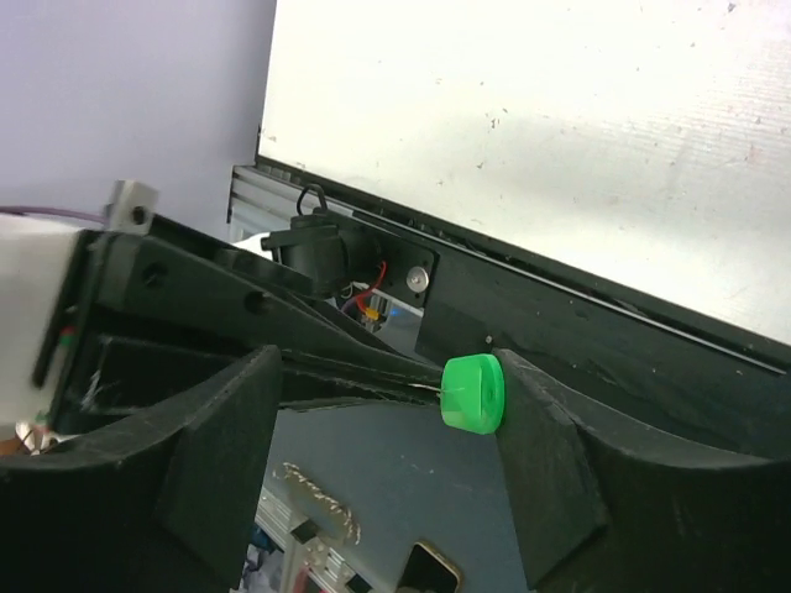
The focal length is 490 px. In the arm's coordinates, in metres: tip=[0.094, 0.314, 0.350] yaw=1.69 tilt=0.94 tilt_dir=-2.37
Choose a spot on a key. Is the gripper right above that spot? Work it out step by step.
Key: pixel (430, 387)
Going straight down, the gripper lands at: (647, 266)
Offset right in the picture ≈ -0.003 m
Offset up in the picture ≈ -0.020 m
Picture right, in the arm's axes = (cos(yaw), sin(yaw)) = (cos(1.69), sin(1.69)) = (-0.119, 0.993)
Picture up, in the arm's axes = (-sin(yaw), cos(yaw)) = (-0.993, -0.119)
Move = offset right × picture right + offset up × picture up = -0.003 × (-0.119, 0.993) + (-0.020) × (-0.993, -0.119) = (0.020, -0.001) m
Goal = tip + move = (0.094, 0.314) + (0.020, -0.001) = (0.114, 0.313) m
Length of the move = √(0.020² + (-0.001)²) = 0.02002 m
Lined up (within 0.02 m)? 0.02002 ≥ 0.02, so no
